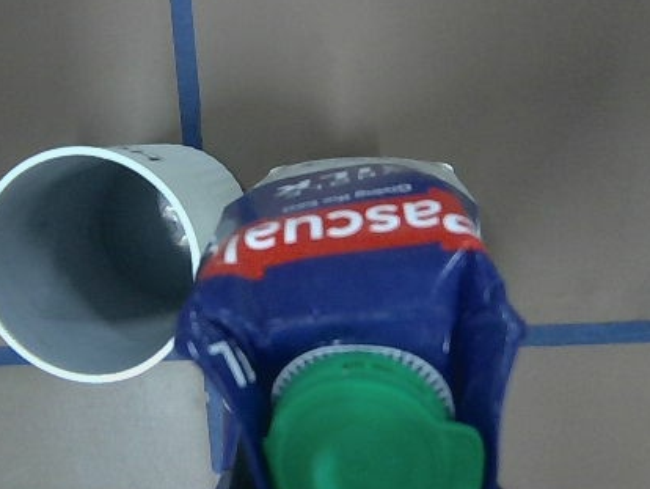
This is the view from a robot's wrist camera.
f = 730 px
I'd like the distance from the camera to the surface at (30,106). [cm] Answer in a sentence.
The surface at (30,106) sits 33.7 centimetres from the camera.
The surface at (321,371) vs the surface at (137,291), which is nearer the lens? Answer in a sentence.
The nearer to the camera, of the surface at (321,371) and the surface at (137,291), is the surface at (321,371).
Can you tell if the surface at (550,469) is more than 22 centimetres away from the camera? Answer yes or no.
yes
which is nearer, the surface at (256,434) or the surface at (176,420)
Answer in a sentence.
Out of the surface at (256,434) and the surface at (176,420), closest to the camera is the surface at (256,434).
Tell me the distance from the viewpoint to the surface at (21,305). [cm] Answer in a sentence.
From the lens, the surface at (21,305) is about 26.9 centimetres away.
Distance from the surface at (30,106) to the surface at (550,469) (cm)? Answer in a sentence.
The 3D distance between the surface at (550,469) and the surface at (30,106) comes to 29.4 centimetres.
